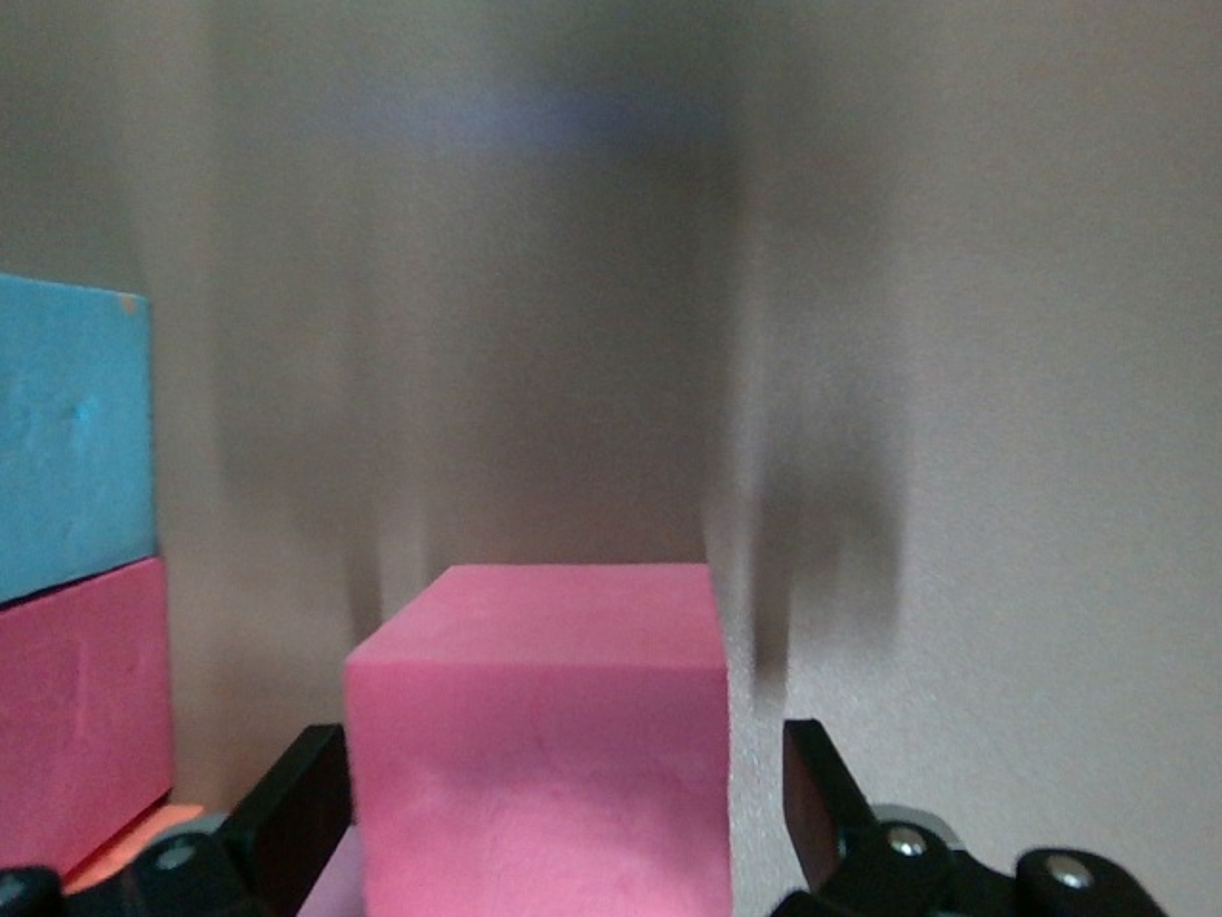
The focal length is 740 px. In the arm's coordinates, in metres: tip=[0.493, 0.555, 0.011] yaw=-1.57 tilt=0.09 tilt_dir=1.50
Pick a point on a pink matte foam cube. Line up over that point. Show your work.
Pink matte foam cube: pixel (545, 738)
Spot straight below the gripper: (566, 730)
Gap right in the picture ≈ 0.005 m, after correcting for the viewing angle (in raw pixels, the point is left of the landing spot)
Gap up in the picture ≈ 0.024 m
Picture right, in the arm's axes = (cos(yaw), sin(yaw)) = (cos(-1.57), sin(-1.57)) = (0.001, -1.000)
Picture up, in the arm's axes = (-sin(yaw), cos(yaw)) = (1.000, 0.001)
Move = gap right × picture right + gap up × picture up = 0.005 × (0.001, -1.000) + 0.024 × (1.000, 0.001) = (0.024, -0.005) m
Goal = tip + move = (0.493, 0.555) + (0.024, -0.005) = (0.517, 0.550) m
Distance to move = √(0.024² + (-0.005)²) = 0.025 m
Lined up already (within 0.02 m)? 0.025 ≥ 0.02, so no
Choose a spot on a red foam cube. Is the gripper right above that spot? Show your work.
Red foam cube: pixel (79, 707)
Spot straight below the gripper: (566, 730)
Gap right in the picture ≈ -0.100 m
Gap up in the picture ≈ 0.010 m
Picture right, in the arm's axes = (cos(yaw), sin(yaw)) = (cos(-1.57), sin(-1.57)) = (0.001, -1.000)
Picture up, in the arm's axes = (-sin(yaw), cos(yaw)) = (1.000, 0.001)
Move = gap right × picture right + gap up × picture up = -0.100 × (0.001, -1.000) + 0.010 × (1.000, 0.001) = (0.010, 0.100) m
Goal = tip + move = (0.493, 0.555) + (0.010, 0.100) = (0.503, 0.655) m
Distance to move = √(0.010² + 0.100²) = 0.100 m
Lined up (within 0.02 m)? 0.100 ≥ 0.02, so no
